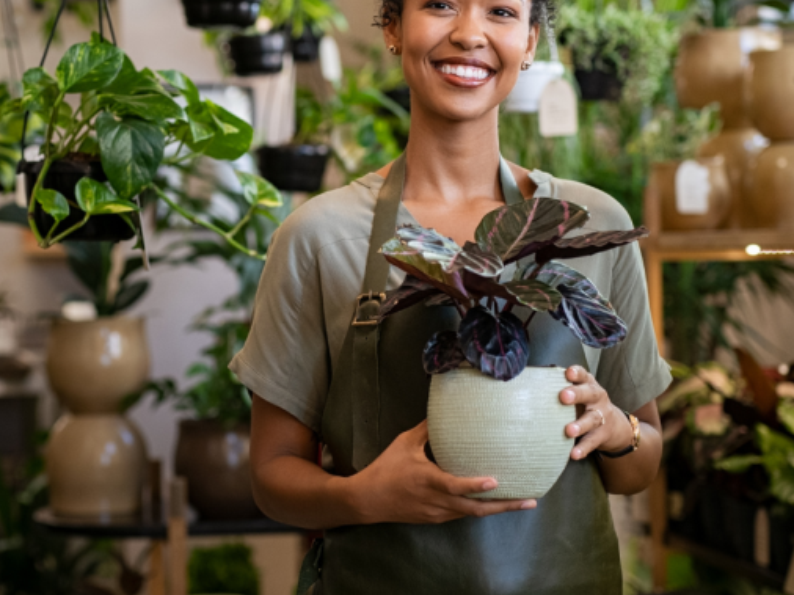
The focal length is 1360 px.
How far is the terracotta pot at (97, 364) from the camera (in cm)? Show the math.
Opposite edges: (45, 362), (149, 362)
Physical size ≈ 23.8 cm
Size in the image = 149 − 45 = 104 px
Distance = focal length × physical size / size in the image = 1360 × 23.8 / 104 = 311.2 cm
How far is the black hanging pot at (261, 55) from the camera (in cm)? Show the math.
Opposite edges: (228, 47), (287, 47)
Physical size ≈ 13.3 cm
Size in the image = 287 − 228 = 59 px
Distance = focal length × physical size / size in the image = 1360 × 13.3 / 59 = 306.6 cm
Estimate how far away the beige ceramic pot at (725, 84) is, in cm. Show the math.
Opposite edges: (679, 44), (781, 44)
Physical size ≈ 22.1 cm
Size in the image = 781 − 679 = 102 px
Distance = focal length × physical size / size in the image = 1360 × 22.1 / 102 = 294.7 cm
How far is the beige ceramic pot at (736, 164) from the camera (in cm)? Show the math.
Opposite edges: (757, 130), (726, 224)
Physical size ≈ 21.1 cm
Size in the image = √((757 − 726)² + (224 − 130)²) = 99 px
Distance = focal length × physical size / size in the image = 1360 × 21.1 / 99 = 289.9 cm
